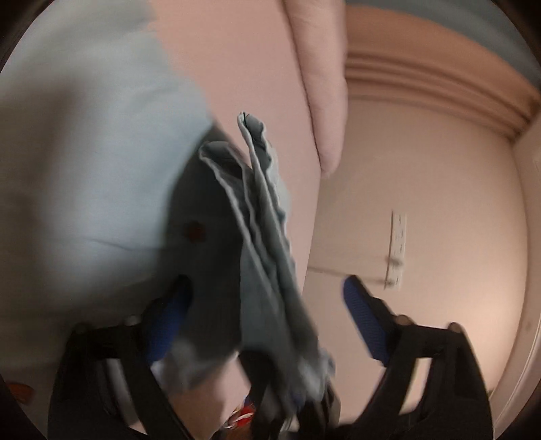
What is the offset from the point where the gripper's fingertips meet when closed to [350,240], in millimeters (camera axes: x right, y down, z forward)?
(436, 72, 948)

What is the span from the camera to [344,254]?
1.07 m

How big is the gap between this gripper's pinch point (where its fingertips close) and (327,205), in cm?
105.8

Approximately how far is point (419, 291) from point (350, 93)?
50.55 inches

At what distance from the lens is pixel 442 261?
899 mm

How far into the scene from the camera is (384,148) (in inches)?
42.28

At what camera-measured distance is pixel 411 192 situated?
101.2 centimetres

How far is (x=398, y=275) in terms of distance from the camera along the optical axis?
98.0 centimetres

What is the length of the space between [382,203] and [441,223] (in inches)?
16.80

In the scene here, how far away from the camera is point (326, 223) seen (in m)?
1.12

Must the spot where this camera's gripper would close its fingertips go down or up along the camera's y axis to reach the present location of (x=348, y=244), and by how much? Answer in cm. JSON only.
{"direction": "down", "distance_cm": 9.4}

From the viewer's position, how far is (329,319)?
1006 mm

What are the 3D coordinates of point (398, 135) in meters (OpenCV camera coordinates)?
(0.811, -0.540, 1.056)

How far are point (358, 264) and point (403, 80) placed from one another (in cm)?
113.9

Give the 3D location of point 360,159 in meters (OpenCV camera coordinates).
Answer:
(0.531, -0.360, 1.109)

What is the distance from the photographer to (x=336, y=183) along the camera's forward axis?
113.4 cm

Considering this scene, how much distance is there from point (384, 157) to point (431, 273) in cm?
75.2

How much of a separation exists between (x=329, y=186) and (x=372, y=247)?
0.42 metres

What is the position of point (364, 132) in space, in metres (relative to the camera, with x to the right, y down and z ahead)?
(0.585, -0.546, 1.117)

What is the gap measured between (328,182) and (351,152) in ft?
0.80

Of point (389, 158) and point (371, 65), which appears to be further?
point (389, 158)

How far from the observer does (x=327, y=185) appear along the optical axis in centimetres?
114.7
